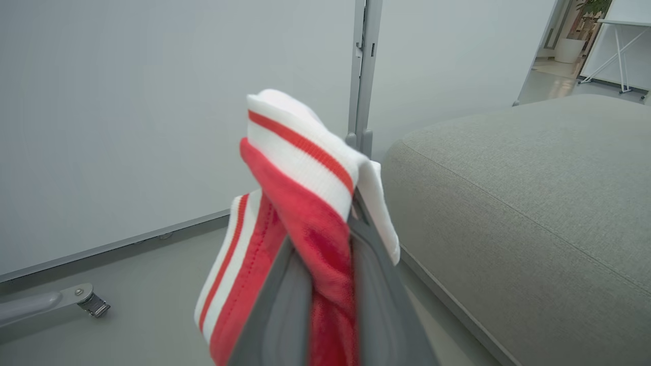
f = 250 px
Query: How far apart, point to point, are point (97,143) and point (472,345) (cm)? Round it.
Result: They're about 88 centimeters apart.
Query: Verify: point (97,143) has smaller depth from the camera than point (231,162).
Result: Yes
Query: If I'm looking through this camera, how far away is point (595,223) (cm)? Round it.
Result: Roughly 32 centimeters from the viewpoint.
Query: Hey, which is nearer the camera, point (472,345) or point (299,265)?
Result: Closer: point (299,265)
Query: Is point (599,258) more in the foreground than point (198,39)?
Result: Yes
Query: how far away is point (198,39) from point (599,258)
Answer in cm. Round it.
Result: About 74 centimeters.
